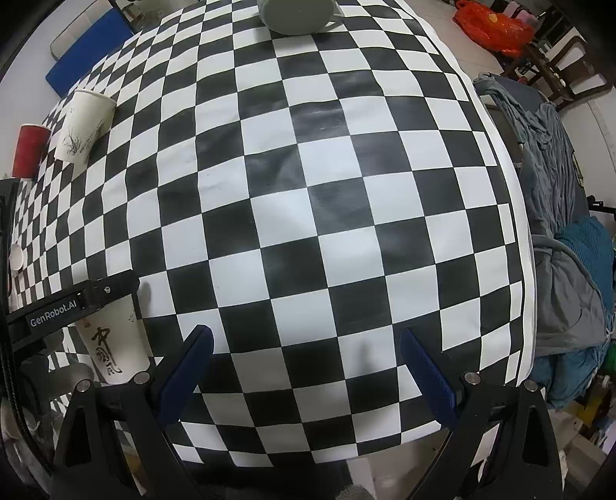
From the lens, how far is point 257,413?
0.18 metres

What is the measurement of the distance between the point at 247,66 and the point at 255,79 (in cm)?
2.5

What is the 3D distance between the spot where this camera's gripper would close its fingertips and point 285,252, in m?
0.07

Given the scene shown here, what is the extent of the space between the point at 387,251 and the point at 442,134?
12.7 centimetres

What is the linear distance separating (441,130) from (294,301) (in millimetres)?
203

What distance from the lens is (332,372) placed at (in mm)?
177

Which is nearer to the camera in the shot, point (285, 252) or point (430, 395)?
point (430, 395)

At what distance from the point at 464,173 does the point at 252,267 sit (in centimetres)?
20.2

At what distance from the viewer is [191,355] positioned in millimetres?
87

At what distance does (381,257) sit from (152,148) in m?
0.24

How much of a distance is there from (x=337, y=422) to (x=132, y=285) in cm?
21.0

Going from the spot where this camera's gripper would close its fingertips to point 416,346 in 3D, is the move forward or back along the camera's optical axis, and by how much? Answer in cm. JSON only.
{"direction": "back", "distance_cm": 3.6}

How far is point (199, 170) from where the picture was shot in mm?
180

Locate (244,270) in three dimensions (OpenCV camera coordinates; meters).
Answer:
(-0.047, 0.008, 0.179)

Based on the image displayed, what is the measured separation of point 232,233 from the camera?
17.9 cm

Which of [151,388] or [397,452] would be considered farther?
[397,452]

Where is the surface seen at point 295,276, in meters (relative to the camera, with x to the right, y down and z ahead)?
(-0.008, 0.012, 0.177)

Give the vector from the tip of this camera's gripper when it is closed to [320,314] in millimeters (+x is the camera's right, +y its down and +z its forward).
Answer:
(10, 4, 48)

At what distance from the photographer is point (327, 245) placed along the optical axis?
0.18 meters

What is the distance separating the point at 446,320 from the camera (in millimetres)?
172

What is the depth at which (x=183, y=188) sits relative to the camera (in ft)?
0.59

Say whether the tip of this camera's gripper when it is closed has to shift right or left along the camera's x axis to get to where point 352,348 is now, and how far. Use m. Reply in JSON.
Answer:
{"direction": "right", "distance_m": 0.035}

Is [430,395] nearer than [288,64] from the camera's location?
Yes

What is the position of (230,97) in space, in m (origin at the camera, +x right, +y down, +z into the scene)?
(-0.071, -0.155, 0.179)

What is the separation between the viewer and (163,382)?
2.52 inches
